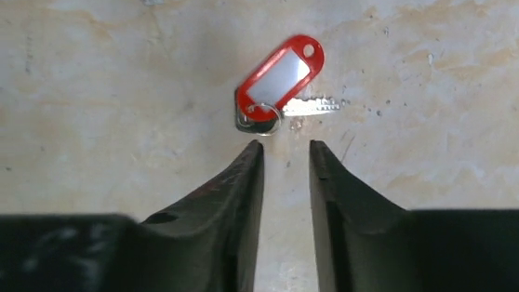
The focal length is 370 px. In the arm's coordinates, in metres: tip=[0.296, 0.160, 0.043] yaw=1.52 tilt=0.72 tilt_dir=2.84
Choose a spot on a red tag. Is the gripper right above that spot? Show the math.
Red tag: at (290, 68)
Where the gripper would land: (275, 126)
Error right in the picture ≈ 0.008 m
Error up in the picture ≈ 0.028 m
Picture right, in the arm's axes = (cos(yaw), sin(yaw)) = (cos(1.52), sin(1.52)) = (0.051, 0.999)
Picture up, in the arm's axes = (-sin(yaw), cos(yaw)) = (-0.999, 0.051)
Move = error right × picture right + error up × picture up = 0.008 × (0.051, 0.999) + 0.028 × (-0.999, 0.051) = (-0.028, 0.009) m
New position = tip + move = (0.296, 0.160) + (-0.028, 0.009) = (0.268, 0.169) m
Length of the move = √((-0.028)² + 0.009²) = 0.029 m
Lined up (within 0.02 m)? 0.029 ≥ 0.02, so no
